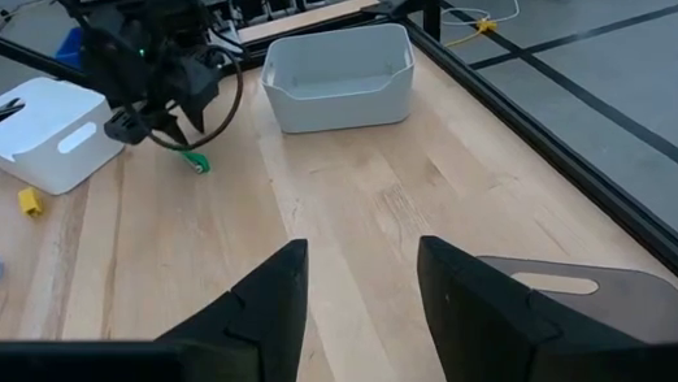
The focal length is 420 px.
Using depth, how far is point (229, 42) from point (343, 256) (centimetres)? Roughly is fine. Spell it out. fifty-one centimetres
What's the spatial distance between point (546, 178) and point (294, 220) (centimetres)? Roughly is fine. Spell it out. twenty-seven centimetres
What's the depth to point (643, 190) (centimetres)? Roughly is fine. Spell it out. one hundred forty-nine centimetres
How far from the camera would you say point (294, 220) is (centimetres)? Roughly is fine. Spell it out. forty-six centimetres
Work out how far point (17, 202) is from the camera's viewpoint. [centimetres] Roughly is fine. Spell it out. fifty-four centimetres
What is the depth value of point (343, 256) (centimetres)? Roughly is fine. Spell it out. forty-two centimetres
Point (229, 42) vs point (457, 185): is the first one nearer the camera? no
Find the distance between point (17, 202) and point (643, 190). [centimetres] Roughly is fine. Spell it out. one hundred seventy-six centimetres
